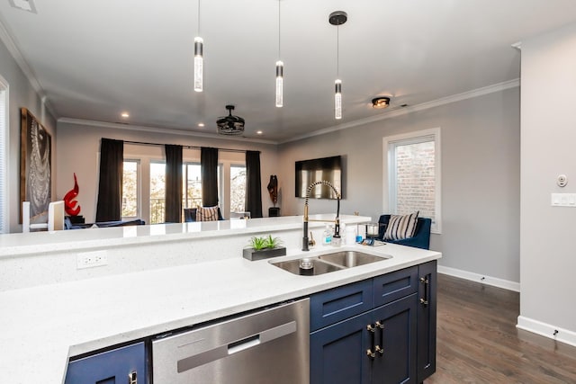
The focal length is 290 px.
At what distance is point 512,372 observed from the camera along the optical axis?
206 cm

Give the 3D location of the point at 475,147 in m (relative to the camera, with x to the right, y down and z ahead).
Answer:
(2.53, -0.61, 3.94)

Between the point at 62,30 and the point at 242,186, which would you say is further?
the point at 242,186

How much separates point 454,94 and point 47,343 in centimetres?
475

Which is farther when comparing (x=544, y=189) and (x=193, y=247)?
(x=544, y=189)

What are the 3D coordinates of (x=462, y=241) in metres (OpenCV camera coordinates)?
(2.44, 0.69, 4.10)

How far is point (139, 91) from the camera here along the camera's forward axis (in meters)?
3.95

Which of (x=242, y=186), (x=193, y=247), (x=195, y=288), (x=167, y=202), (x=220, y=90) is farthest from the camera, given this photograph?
(x=242, y=186)

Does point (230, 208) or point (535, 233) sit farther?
point (230, 208)

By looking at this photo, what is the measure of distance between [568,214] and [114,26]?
4032 mm

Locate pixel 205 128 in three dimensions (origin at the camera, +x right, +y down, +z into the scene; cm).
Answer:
(-176, -137, 625)

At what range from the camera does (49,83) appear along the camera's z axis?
363cm

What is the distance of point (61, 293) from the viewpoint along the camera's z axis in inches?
48.5

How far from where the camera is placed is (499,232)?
3730 millimetres

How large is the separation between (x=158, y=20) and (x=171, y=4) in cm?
25

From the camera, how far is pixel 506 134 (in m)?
3.66

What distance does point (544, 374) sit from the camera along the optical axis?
2037mm

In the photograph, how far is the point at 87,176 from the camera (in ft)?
18.3

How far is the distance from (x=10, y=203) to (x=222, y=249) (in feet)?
7.90

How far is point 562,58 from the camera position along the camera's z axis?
2445 millimetres

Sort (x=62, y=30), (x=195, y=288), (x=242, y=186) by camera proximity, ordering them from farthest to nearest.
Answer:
(x=242, y=186) → (x=62, y=30) → (x=195, y=288)

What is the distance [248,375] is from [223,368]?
0.41ft

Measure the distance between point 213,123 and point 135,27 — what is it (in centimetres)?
346
